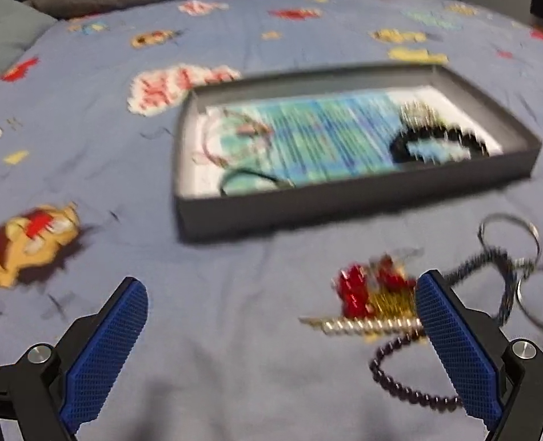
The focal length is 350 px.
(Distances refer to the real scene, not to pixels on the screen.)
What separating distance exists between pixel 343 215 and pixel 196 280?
4.09 inches

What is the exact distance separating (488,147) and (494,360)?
282mm

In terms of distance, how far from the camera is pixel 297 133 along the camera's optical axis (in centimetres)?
31.6

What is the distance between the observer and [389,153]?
0.286 meters

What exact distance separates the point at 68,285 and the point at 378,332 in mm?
179

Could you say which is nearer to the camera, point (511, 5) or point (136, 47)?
point (136, 47)

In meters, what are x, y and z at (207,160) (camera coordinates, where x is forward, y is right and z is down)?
(0.293, -0.054, -0.051)

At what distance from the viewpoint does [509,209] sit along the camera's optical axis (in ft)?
0.720

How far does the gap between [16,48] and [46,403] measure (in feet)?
3.049

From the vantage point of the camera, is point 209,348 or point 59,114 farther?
point 59,114

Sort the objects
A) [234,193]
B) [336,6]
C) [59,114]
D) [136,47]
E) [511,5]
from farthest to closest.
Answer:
1. [511,5]
2. [336,6]
3. [136,47]
4. [59,114]
5. [234,193]

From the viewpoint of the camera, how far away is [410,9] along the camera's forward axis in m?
0.793

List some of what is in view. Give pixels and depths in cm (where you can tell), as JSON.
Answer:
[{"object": "pink cord bracelet", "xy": [234, 139]}, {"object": "dark bead strand", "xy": [408, 376]}, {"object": "black bead bracelet", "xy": [439, 142]}, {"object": "black hair tie", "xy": [251, 179]}, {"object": "grey tray", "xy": [356, 199], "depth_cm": 22.4}]

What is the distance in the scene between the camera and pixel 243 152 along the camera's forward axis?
0.981ft

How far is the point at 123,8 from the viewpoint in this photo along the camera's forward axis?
35.96 inches

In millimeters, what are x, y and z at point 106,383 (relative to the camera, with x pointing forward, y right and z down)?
(80, -44, 45)

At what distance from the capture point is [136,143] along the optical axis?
318 millimetres

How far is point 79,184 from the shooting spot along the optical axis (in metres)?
0.276
